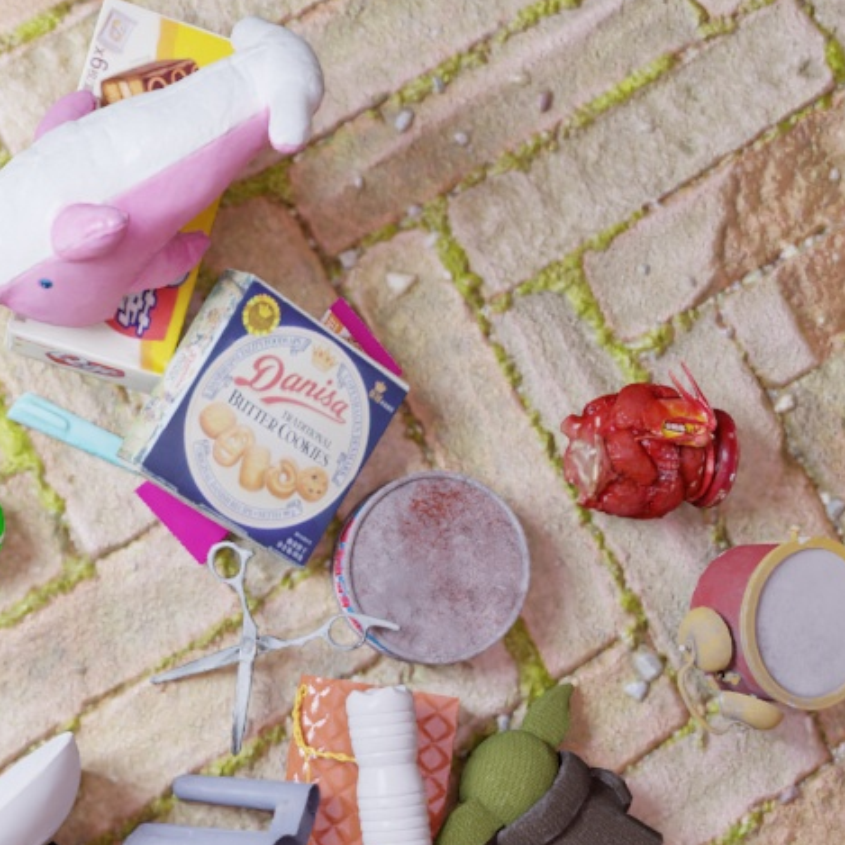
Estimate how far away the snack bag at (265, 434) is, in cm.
111.9
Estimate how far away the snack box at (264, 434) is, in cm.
107.6
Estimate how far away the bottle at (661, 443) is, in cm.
113.1
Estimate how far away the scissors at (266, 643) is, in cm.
110.0
